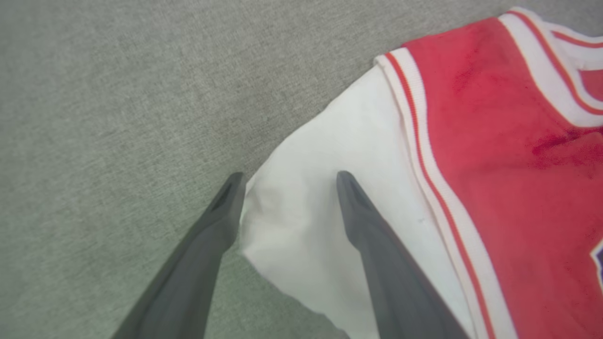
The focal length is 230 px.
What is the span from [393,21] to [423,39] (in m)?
0.021

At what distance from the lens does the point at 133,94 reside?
11.6 centimetres

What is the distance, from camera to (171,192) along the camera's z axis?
0.113 meters

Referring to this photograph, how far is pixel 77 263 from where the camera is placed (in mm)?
107

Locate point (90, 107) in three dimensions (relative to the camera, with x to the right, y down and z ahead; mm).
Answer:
(-106, -28, 114)

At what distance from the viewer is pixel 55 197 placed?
10.8cm

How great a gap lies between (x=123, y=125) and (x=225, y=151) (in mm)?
53

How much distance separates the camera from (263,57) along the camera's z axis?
12.3 cm

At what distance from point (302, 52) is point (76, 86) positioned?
0.392 feet

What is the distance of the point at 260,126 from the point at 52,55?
119 mm

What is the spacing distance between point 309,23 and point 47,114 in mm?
146

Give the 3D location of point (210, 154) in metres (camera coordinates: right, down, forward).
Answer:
(-0.044, -0.004, 0.116)

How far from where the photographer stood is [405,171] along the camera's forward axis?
0.118 m

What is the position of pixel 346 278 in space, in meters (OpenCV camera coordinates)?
(0.022, 0.055, 0.109)

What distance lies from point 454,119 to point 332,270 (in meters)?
0.102

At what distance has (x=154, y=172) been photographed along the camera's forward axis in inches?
4.45

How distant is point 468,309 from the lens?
0.102 metres

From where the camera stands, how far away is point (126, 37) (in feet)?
0.393
